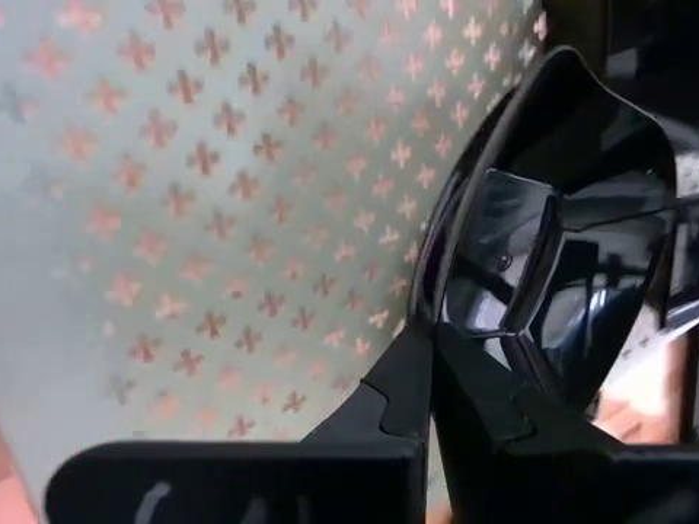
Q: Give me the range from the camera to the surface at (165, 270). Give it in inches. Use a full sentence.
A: The estimated depth of the surface at (165, 270) from the camera is 4.7 in.
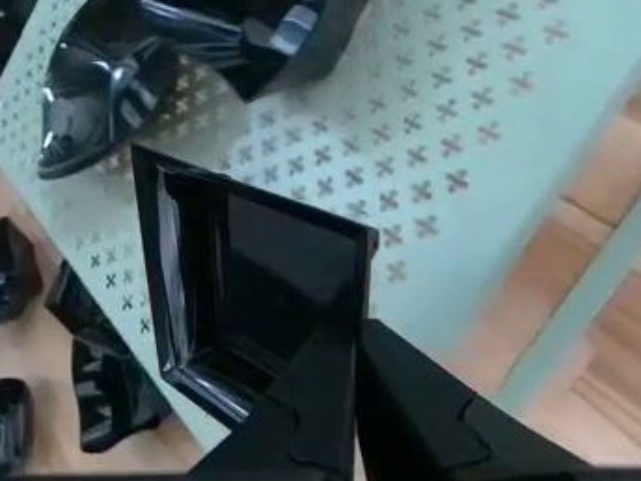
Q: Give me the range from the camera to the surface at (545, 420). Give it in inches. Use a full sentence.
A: The estimated depth of the surface at (545, 420) from the camera is 10.9 in.
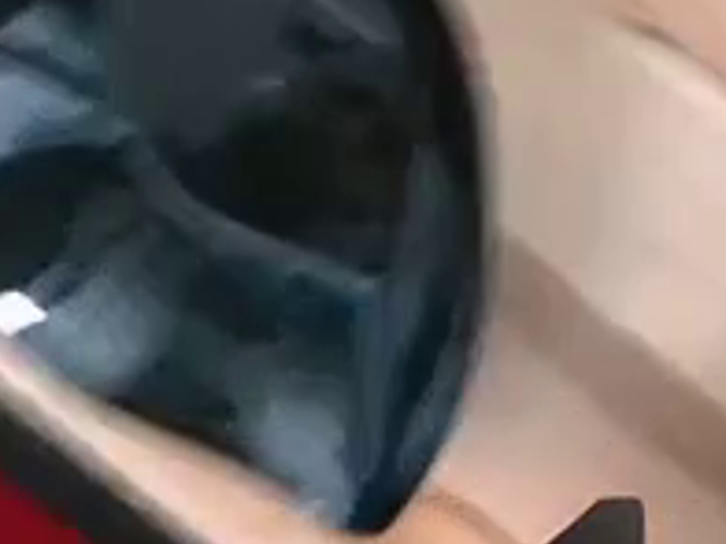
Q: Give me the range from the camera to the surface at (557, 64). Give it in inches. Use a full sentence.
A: The estimated depth of the surface at (557, 64) from the camera is 5.7 in.
